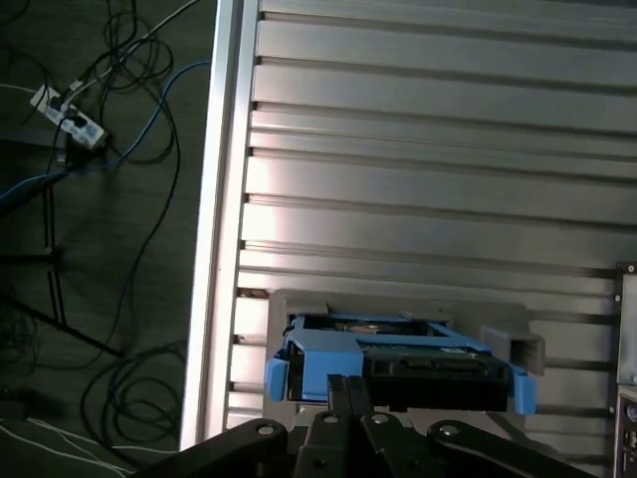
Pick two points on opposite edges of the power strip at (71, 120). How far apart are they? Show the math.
Physical size ≈ 23.3 cm
Opposite edges: (37, 93), (101, 144)
Size in pixels = √((101 − 37)² + (144 − 93)²) = 82 px
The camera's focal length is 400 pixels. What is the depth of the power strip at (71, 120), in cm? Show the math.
Distance from the camera = focal length × physical size / size in pixels = 400 × 23.3 / 82 = 113.7 cm
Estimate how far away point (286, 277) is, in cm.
33.4
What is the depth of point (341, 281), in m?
0.33
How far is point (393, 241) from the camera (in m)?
0.34
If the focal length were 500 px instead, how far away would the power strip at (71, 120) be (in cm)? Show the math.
Distance from the camera = focal length × physical size / size in pixels = 500 × 23.3 / 82 = 142.1 cm
